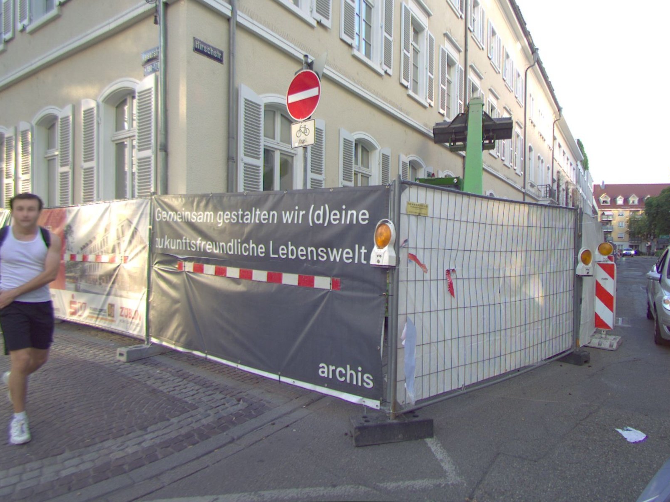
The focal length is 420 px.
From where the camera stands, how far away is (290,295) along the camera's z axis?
3963 millimetres

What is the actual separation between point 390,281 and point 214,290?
221 cm

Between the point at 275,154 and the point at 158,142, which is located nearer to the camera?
the point at 158,142

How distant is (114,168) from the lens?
7.53 metres

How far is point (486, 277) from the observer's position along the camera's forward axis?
4.12 m

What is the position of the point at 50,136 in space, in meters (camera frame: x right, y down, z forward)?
(-6.04, -2.35, 9.09)

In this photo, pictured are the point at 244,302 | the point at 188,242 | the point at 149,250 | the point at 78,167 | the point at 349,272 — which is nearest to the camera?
the point at 349,272

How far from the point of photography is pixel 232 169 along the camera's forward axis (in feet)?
21.4

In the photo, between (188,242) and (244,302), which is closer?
(244,302)

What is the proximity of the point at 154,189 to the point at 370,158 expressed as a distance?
5.64 m

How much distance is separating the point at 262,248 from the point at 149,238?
208cm

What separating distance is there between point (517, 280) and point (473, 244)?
89 cm

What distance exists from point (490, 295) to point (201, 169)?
4.40 m

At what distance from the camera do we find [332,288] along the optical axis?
3.68 m

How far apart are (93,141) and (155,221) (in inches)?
130

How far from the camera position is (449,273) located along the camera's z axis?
12.4ft

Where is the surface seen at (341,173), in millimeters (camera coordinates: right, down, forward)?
(158, -1622, 9028)

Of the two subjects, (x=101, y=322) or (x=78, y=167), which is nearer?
(x=101, y=322)

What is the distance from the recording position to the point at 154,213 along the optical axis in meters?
5.30

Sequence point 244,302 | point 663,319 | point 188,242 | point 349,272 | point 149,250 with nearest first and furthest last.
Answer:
point 349,272
point 244,302
point 188,242
point 149,250
point 663,319

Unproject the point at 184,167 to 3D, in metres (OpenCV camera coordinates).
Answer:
(-2.13, -1.15, 6.02)

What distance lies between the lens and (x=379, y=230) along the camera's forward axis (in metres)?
3.40

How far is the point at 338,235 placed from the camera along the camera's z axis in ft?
11.8
